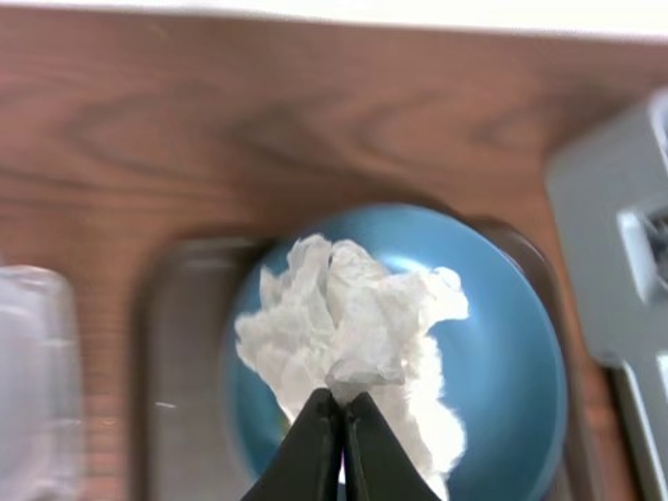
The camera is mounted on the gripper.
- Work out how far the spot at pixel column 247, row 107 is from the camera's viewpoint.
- Roughly 331 mm.
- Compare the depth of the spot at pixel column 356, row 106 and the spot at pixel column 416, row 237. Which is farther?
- The spot at pixel column 356, row 106.
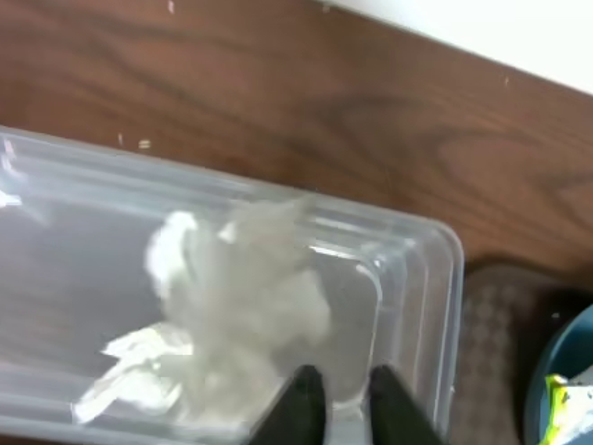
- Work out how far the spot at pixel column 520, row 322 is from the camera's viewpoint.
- Roughly 335 mm.
